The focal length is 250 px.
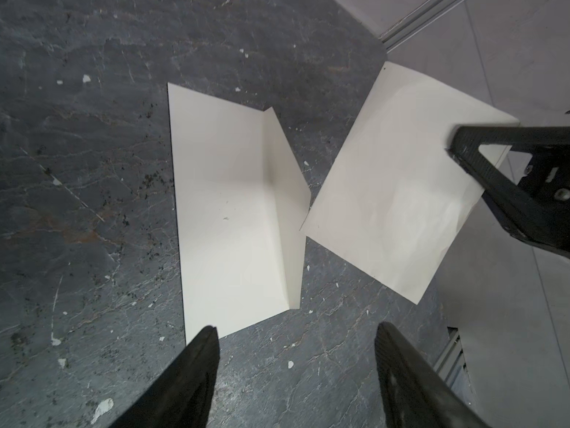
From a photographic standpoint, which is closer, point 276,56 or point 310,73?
point 276,56

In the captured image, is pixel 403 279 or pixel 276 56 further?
pixel 276 56

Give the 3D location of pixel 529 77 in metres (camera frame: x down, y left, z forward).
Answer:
(-0.260, -0.500, 0.458)

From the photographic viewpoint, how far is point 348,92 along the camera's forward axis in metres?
0.45

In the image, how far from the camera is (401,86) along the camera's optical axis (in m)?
0.16

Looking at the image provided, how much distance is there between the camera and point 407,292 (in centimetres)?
17.2

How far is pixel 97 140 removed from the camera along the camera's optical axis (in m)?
0.19

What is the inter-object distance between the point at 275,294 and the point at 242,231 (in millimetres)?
73

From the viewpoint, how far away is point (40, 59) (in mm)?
175

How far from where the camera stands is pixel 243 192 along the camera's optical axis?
0.863ft

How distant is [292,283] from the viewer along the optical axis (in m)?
0.28

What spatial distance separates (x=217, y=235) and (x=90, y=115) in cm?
12.9

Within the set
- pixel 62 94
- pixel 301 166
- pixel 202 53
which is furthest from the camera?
pixel 301 166

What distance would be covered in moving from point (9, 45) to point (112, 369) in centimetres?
21.2

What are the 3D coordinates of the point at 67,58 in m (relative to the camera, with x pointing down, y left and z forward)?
(-0.108, 0.161, 0.185)

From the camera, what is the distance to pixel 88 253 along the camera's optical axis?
0.582 ft

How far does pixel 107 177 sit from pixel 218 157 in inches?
3.69

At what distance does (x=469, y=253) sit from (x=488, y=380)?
0.27 m

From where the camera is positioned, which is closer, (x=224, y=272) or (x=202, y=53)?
(x=224, y=272)

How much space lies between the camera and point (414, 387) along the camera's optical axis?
0.07m

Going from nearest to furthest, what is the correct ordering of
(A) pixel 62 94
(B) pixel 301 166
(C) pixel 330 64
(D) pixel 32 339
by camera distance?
1. (D) pixel 32 339
2. (A) pixel 62 94
3. (B) pixel 301 166
4. (C) pixel 330 64

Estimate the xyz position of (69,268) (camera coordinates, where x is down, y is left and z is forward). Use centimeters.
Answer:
(3.3, 14.0, 17.0)

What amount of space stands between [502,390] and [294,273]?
61.9 cm
